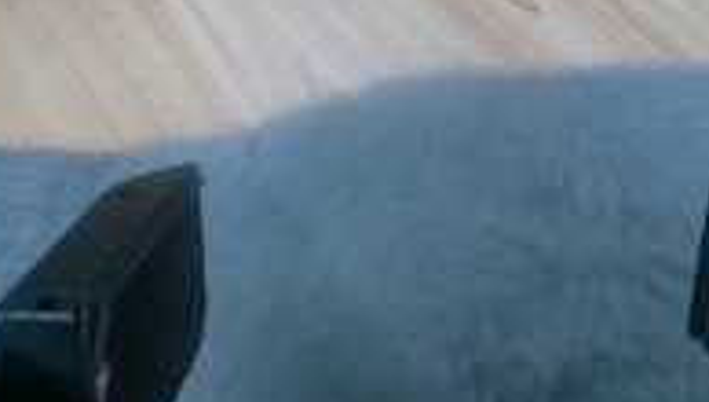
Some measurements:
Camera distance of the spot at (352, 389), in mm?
Roughly 153 mm

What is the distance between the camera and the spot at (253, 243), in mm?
Roughly 172 mm

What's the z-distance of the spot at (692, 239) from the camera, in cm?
Roughly 16.8 cm

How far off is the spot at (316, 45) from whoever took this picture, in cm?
Roughly 20.3 cm

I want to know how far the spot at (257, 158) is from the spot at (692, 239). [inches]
Roughly 3.9 in

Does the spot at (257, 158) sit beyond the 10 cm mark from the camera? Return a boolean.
True

